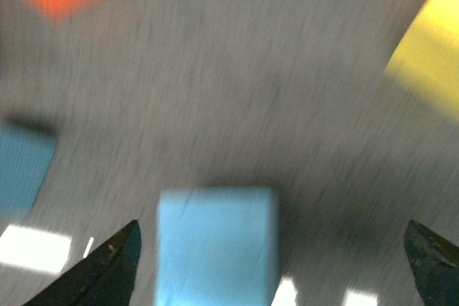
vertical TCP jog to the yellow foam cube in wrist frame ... Up 1.1 inches
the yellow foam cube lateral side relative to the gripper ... Right
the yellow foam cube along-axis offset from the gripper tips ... 4.1 inches
